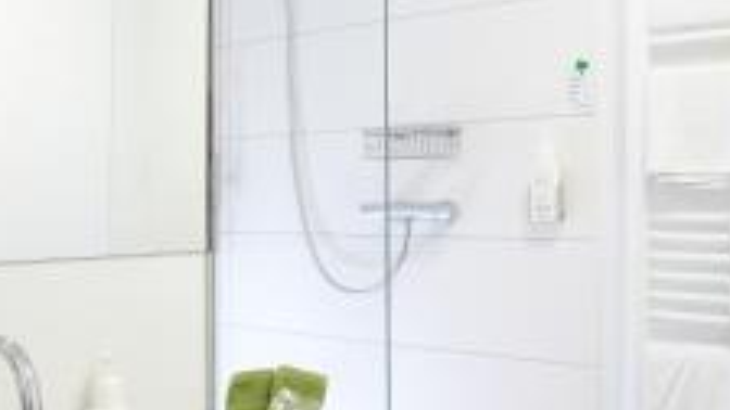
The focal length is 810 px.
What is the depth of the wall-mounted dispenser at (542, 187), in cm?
189.3
